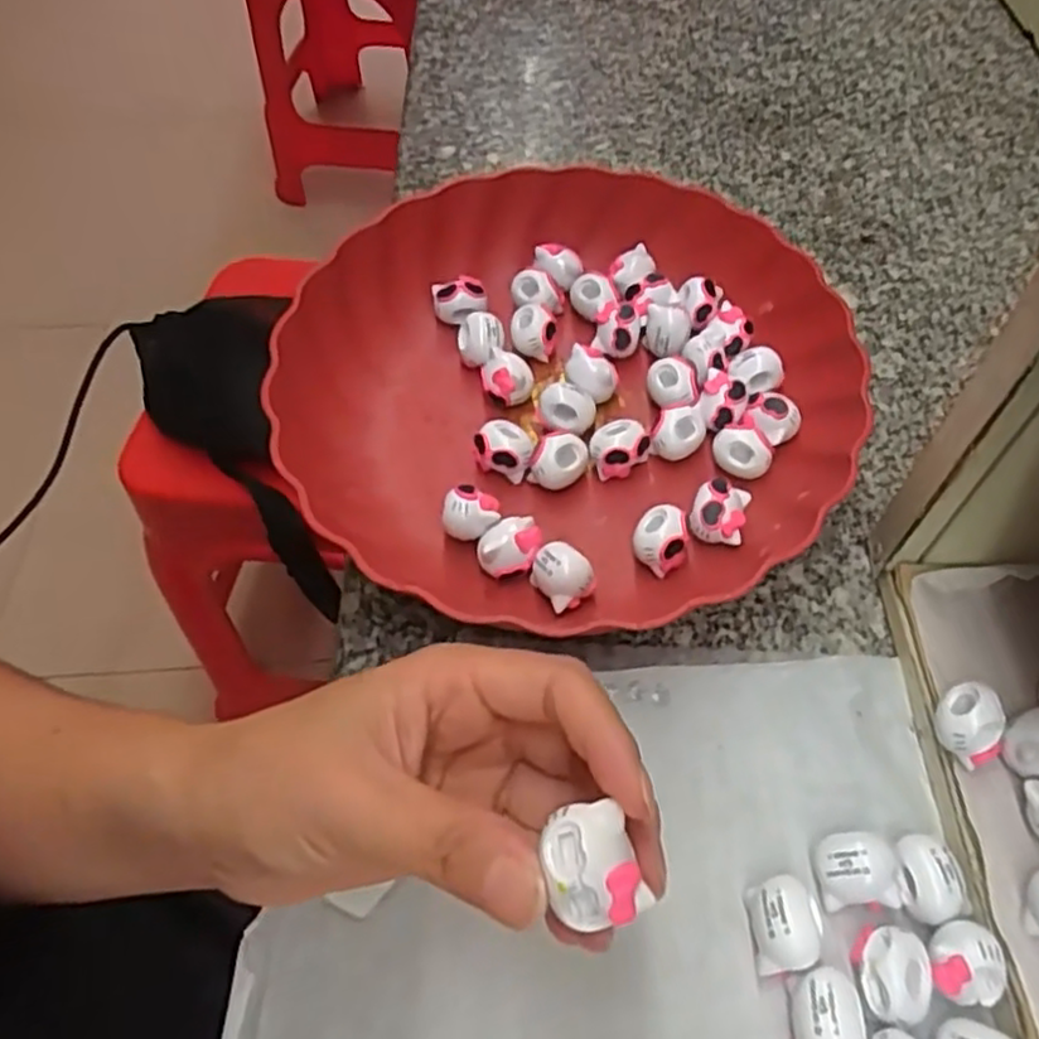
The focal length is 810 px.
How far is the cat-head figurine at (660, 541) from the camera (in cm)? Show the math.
Edge pixels: (660, 504), (660, 579)
Actual size ≈ 3.0 cm
Size in the image = 579 − 504 = 75 px
Distance = focal length × actual size / size in the image = 810 × 3.0 / 75 = 32.4 cm
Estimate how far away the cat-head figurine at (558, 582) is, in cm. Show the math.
Edge pixels: (540, 547), (583, 601)
Actual size ≈ 2.7 cm
Size in the image = √((583 − 540)² + (601 − 547)²) = 69 px
Distance = focal length × actual size / size in the image = 810 × 2.7 / 69 = 31.7 cm
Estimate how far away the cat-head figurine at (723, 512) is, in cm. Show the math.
Edge pixels: (724, 479), (709, 544)
Actual size ≈ 2.8 cm
Size in the image = √((724 − 709)² + (544 − 479)²) = 67 px
Distance = focal length × actual size / size in the image = 810 × 2.8 / 67 = 33.9 cm
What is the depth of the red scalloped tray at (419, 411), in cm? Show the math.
Edge pixels: (264, 404), (871, 404)
Actual size ≈ 27.1 cm
Size in the image = 871 − 264 = 607 px
Distance = focal length × actual size / size in the image = 810 × 27.1 / 607 = 36.2 cm
